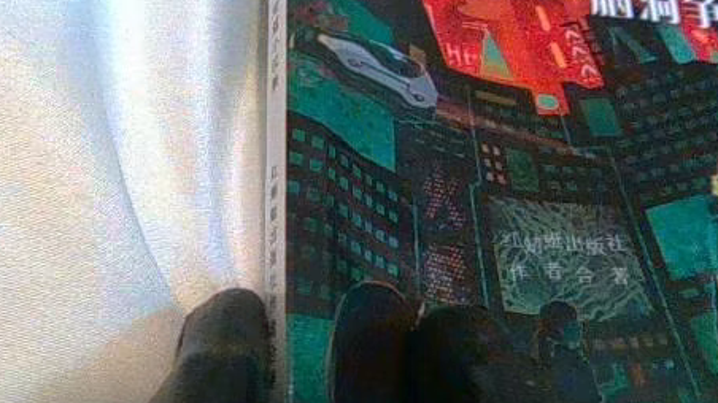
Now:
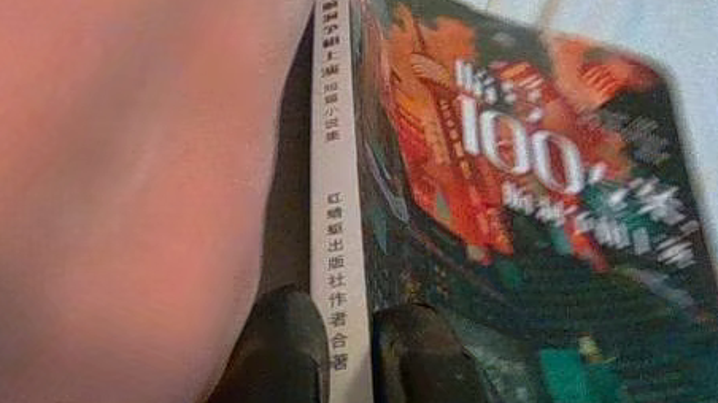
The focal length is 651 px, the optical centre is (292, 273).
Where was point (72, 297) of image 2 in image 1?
out of view
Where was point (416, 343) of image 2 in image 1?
on the gripper
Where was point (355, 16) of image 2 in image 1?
out of view
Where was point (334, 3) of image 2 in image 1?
out of view
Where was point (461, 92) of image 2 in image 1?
out of view
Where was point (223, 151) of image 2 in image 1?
out of view
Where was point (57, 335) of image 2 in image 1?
out of view
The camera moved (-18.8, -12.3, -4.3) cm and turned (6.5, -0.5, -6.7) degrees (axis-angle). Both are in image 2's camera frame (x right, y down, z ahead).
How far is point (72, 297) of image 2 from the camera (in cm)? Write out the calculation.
Same point in image 1: out of view, so can't triangulate
Estimated depth ≈ 6.9 cm
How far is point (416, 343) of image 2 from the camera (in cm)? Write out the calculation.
Same point in image 1: it moves with the camera, so can't triangulate
Estimated depth ≈ 8.2 cm
